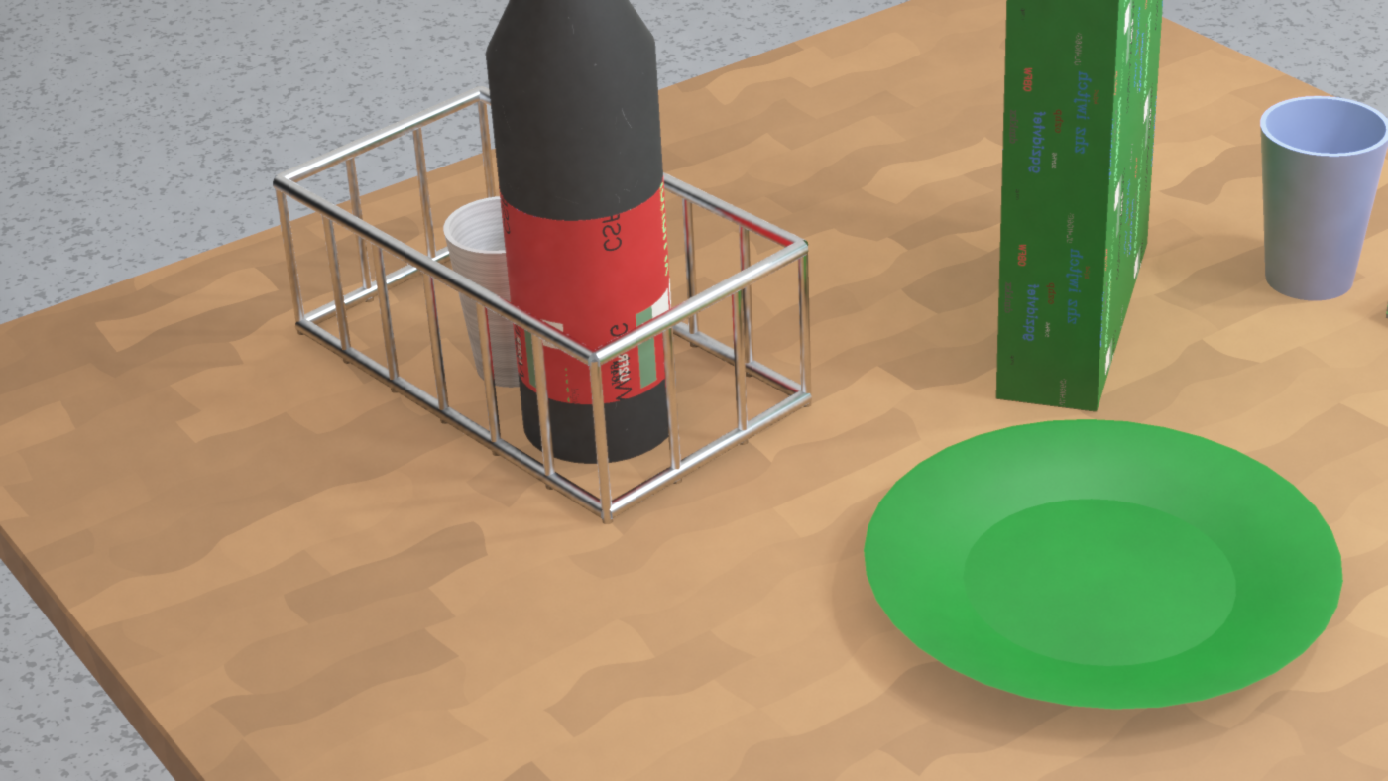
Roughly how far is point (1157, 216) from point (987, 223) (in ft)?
0.35

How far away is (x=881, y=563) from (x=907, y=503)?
0.05 metres

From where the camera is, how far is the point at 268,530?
4.372ft

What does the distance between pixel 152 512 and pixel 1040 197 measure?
51.1cm

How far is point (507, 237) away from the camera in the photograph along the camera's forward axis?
132.1cm

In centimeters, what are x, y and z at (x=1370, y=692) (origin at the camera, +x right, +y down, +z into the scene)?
(32.4, 14.5, 118.4)

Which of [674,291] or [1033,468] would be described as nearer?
[1033,468]

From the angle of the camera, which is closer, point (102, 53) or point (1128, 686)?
point (1128, 686)

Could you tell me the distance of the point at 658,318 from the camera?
1.29 m

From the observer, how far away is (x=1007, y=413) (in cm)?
139.3

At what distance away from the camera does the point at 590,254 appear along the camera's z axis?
1296 mm

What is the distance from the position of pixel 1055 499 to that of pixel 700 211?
0.38m

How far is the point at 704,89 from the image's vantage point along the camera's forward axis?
1745 millimetres

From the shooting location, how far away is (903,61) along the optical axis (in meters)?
1.77

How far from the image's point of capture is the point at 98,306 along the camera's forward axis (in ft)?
5.04

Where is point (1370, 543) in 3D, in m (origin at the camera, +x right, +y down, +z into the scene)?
(0.350, 0.079, 1.280)

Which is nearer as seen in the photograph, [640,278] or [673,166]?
[640,278]

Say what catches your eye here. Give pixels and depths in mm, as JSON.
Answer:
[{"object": "cup", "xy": [1319, 191], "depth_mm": 1427}]
